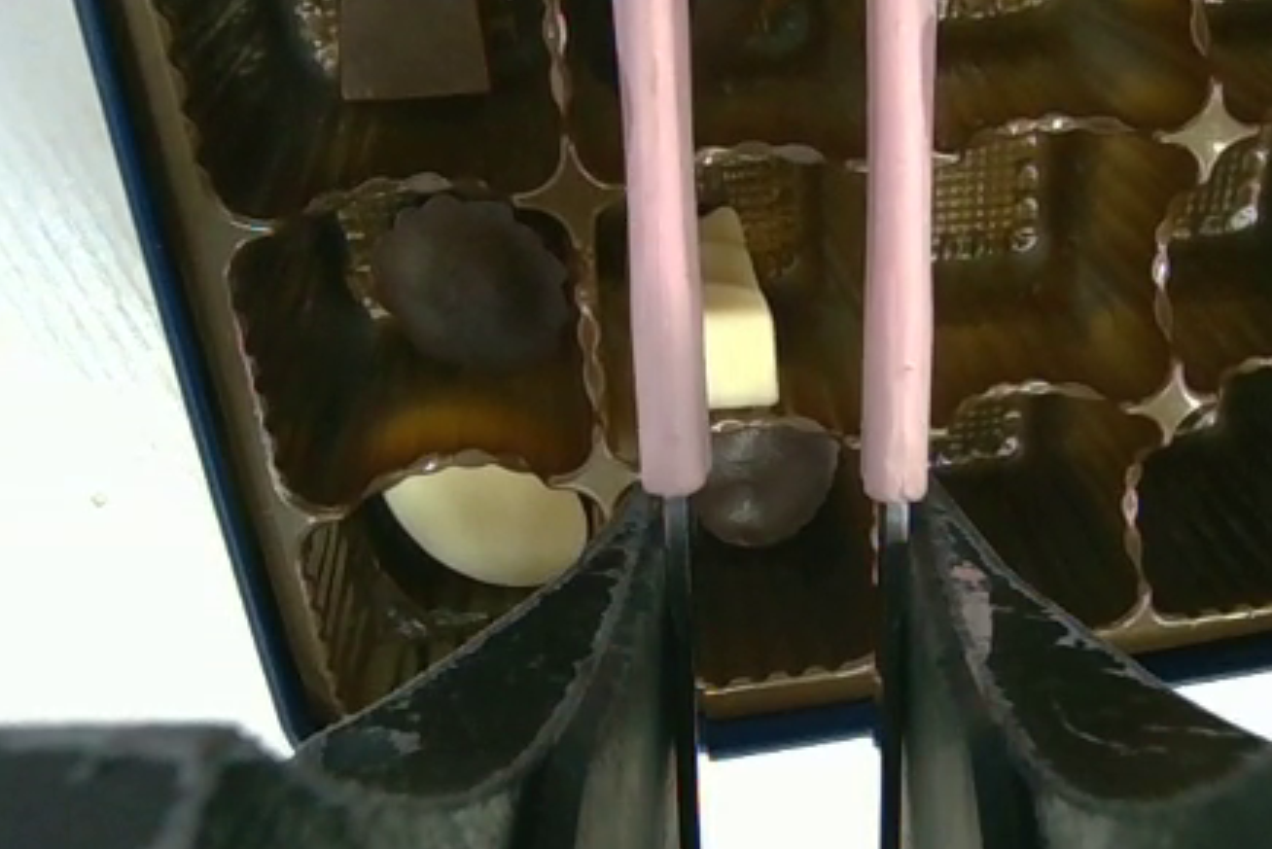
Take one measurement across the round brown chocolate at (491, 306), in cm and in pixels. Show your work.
Real size ≈ 2.9 cm
Edge pixels: (405, 214), (540, 359)
Apparent size = sqrt((540 - 405)^2 + (359 - 214)^2) = 198 px
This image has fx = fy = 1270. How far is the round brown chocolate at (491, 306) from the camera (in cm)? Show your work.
Depth = focal length * real size / apparent size = 1270 * 2.9 / 198 = 18.6 cm
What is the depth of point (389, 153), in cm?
16.9
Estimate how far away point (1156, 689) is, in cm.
8.7
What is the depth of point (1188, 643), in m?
0.21
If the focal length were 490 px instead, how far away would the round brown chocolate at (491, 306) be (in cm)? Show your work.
Depth = focal length * real size / apparent size = 490 * 2.9 / 198 = 7.2 cm
